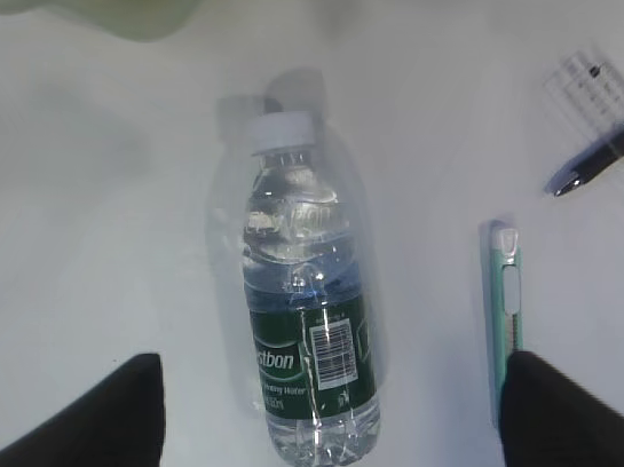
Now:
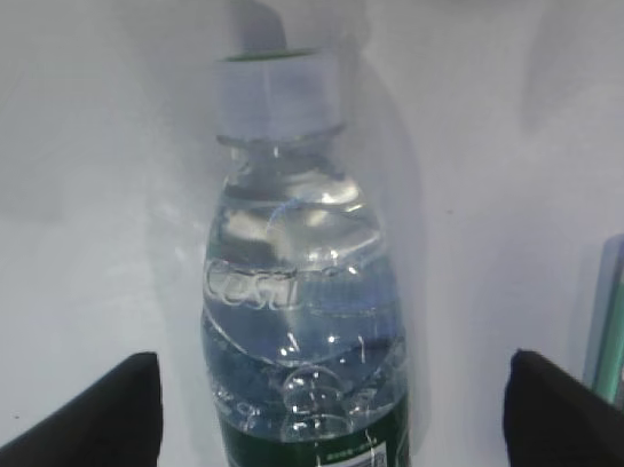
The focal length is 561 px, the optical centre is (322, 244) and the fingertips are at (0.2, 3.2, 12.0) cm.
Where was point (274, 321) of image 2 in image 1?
[283, 237]
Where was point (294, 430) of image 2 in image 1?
[296, 305]
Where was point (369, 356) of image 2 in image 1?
[338, 260]
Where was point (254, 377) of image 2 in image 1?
[272, 275]
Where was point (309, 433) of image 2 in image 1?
[304, 305]
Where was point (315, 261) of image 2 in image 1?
[303, 204]
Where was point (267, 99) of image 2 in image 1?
[276, 129]
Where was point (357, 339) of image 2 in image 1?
[329, 249]
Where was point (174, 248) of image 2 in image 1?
[222, 236]
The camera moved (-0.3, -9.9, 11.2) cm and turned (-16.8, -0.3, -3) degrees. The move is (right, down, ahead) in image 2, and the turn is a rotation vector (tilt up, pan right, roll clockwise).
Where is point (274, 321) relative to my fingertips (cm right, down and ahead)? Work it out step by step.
Same point in image 1: (283, 237)
Lens distortion: small
With the camera's turn undone = (283, 237) rotated by (16.8, 0.3, 3) degrees = (289, 65)
Disparity in y = 65 − 321 = -256 px
Pixels from centre = 65 − 244 = -179 px
Depth = (focal length × move down − pixels from centre × move ahead) ÷ disparity = (561 × (-9.9) − (-179) × 11.2) ÷ (-256) = (-5553.9 − (-2004.8)) ÷ (-256) = -3549.1 ÷ (-256) = 13.9 cm
Right of the camera = (x − centre x) × depth ÷ focal length = (274 − 322) × 13.9 ÷ 561 = -1.2 cm
Down from the camera = (y − centre y) × depth ÷ focal length = (321 − 244) × 13.9 ÷ 561 = 1.9 cm
From the fingertips = (right, down, depth) − fingertips = (-1.2, 1.9, 13.9) − (0.2, 3.2, 12.0) = (-1.4, -1.3, 1.9) cm
Is that point where the fingertips would close? no
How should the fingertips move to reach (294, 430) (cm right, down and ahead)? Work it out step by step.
Same point in image 1: (296, 305)
Lens distortion: small
With the camera's turn undone = (296, 305) rotated by (16.8, 0.3, 3) degrees = (300, 138)
Disparity in y = 138 − 430 = -292 px
Pixels from centre = 138 − 244 = -106 px
Depth = (focal length × move down − pixels from centre × move ahead) ÷ disparity = (561 × (-9.9) − (-106) × 11.2) ÷ (-292) = (-5553.9 − (-1187.2)) ÷ (-292) = -4366.7 ÷ (-292) = 15.0 cm
Right of the camera = (x − centre x) × depth ÷ focal length = (294 − 322) × 15.0 ÷ 561 = -0.7 cm
Down from the camera = (y − centre y) × depth ÷ focal length = (430 − 244) × 15.0 ÷ 561 = 5.0 cm
From the fingertips = (right, down, depth) − fingertips = (-0.7, 5.0, 15.0) − (0.2, 3.2, 12.0) = (-0.9, 1.8, 3.0) cm
Is that point where the fingertips would close? no
